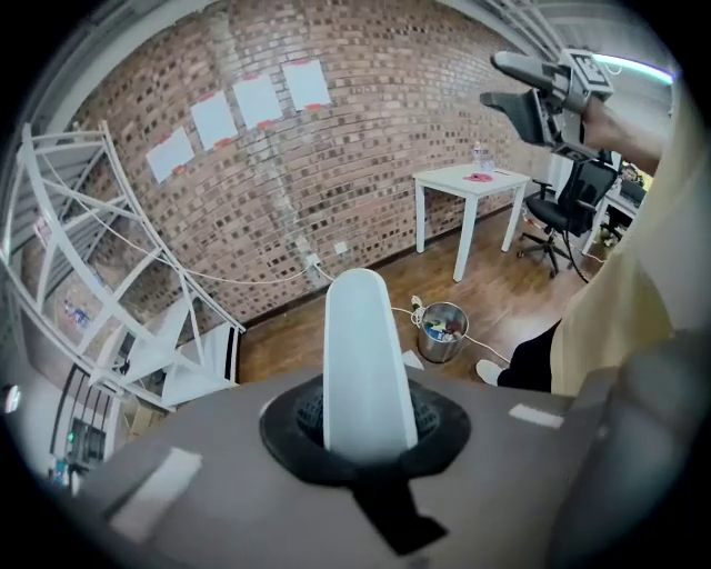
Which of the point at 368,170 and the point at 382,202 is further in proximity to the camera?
the point at 382,202

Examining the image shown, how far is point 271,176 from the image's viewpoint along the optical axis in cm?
84.2

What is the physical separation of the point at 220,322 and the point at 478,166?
8.917ft

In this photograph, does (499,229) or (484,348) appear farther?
(499,229)

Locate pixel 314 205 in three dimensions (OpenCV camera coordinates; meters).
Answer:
(-0.289, -0.500, 1.051)

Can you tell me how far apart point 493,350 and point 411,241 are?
1.144 m

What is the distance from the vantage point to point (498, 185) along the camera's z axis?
2.589 feet

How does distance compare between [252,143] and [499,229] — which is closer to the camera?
[252,143]

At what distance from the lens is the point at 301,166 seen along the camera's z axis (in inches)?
34.52

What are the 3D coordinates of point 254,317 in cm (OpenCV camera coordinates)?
(-92.8, 34.2, 135.2)

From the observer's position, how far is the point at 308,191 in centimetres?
98.3

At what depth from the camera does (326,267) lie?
1368mm

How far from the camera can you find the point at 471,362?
0.818 m

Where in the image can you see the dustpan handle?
(361, 356)

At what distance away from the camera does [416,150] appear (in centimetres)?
105.0

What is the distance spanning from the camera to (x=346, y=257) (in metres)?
1.390

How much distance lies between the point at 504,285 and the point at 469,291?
1.119ft

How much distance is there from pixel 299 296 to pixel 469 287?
4.689ft
